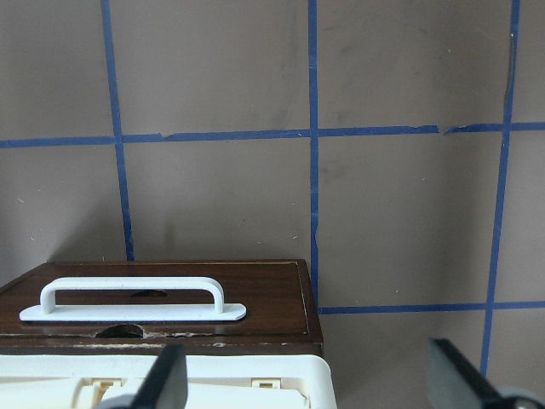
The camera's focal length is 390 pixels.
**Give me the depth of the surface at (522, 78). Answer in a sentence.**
The camera depth at the surface at (522, 78) is 0.475 metres.

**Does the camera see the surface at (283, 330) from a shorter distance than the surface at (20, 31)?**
Yes

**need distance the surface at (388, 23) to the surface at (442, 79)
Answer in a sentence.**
Between the surface at (388, 23) and the surface at (442, 79), the distance is 0.094 metres.

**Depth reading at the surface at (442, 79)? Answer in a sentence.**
In this image, the depth of the surface at (442, 79) is roughly 0.476 metres.

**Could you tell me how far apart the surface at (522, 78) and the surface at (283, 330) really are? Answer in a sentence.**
A straight line from the surface at (522, 78) to the surface at (283, 330) would be 0.413 metres long.

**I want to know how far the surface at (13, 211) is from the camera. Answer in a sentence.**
In camera coordinates, the surface at (13, 211) has a depth of 0.513 metres.

